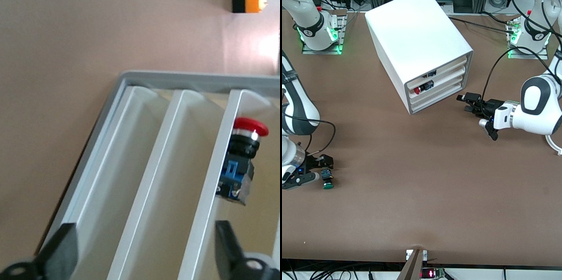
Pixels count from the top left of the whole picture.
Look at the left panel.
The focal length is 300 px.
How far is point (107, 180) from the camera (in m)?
0.343
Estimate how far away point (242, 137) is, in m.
0.278
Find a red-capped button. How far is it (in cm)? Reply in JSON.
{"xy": [244, 156], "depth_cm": 27.4}
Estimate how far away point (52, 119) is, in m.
0.291
